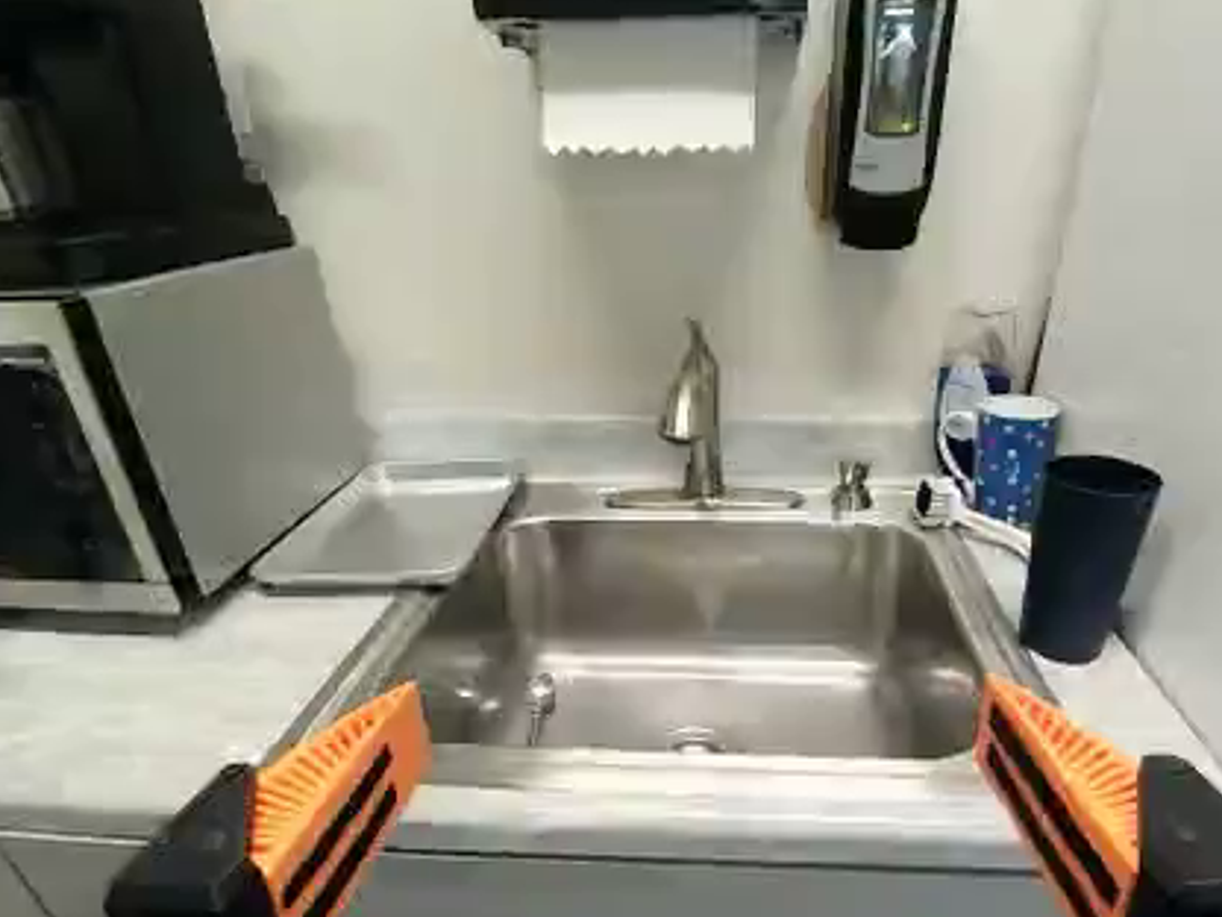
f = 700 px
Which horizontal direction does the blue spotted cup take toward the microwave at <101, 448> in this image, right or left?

left

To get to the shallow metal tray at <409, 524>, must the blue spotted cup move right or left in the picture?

left

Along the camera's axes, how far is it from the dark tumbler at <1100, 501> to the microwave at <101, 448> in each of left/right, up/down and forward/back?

left: 83.0 centimeters, then up: 4.8 centimeters, then forward: 4.3 centimeters

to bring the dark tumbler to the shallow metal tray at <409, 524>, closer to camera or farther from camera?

farther

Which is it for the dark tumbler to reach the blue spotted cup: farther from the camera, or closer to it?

farther

